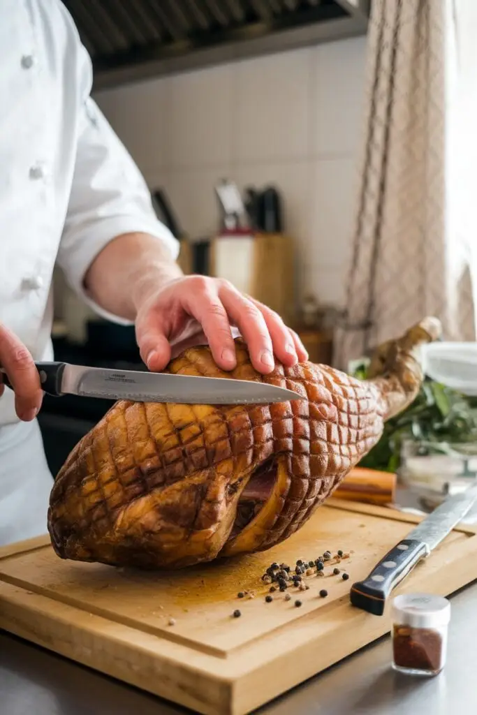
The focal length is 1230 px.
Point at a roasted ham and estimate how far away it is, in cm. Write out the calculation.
Position in the image: (225, 461)
Edge pixels: (51, 535), (440, 329)
Size in pixels = sqrt((440 - 51)**2 + (535 - 329)**2) = 440 px
Physical size ~ 39.8 cm
Depth = focal length * physical size / size in pixels = 1230 * 39.8 / 440 = 111.3 cm
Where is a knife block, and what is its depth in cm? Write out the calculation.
Position in the image: (258, 267)
Edge pixels: (216, 236), (294, 297)
Size in pixels = sqrt((294 - 216)**2 + (297 - 236)**2) = 99 px
Physical size ~ 18.9 cm
Depth = focal length * physical size / size in pixels = 1230 * 18.9 / 99 = 234.8 cm
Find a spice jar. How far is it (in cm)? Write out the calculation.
Position in the image: (420, 632)
Edge pixels: (417, 674), (421, 593)
Size in pixels = sqrt((421 - 417)**2 + (674 - 593)**2) = 81 px
Physical size ~ 6.6 cm
Depth = focal length * physical size / size in pixels = 1230 * 6.6 / 81 = 100.2 cm
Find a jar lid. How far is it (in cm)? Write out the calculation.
Position in the image: (421, 609)
Edge pixels: (392, 607), (450, 612)
Size in pixels = sqrt((450 - 392)**2 + (612 - 607)**2) = 58 px
Physical size ~ 4.7 cm
Depth = focal length * physical size / size in pixels = 1230 * 4.7 / 58 = 99.7 cm
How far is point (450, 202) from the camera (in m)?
2.043
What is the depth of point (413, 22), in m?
2.041
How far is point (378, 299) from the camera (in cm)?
218.4
